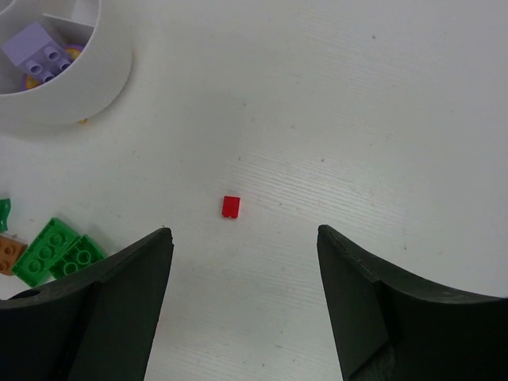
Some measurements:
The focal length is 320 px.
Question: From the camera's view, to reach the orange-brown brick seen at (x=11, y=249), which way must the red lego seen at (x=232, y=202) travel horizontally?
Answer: left

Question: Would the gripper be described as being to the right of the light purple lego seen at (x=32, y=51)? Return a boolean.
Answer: True

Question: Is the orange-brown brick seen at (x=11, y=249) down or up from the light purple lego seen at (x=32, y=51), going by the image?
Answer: down

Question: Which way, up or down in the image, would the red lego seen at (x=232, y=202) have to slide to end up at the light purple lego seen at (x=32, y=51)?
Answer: up

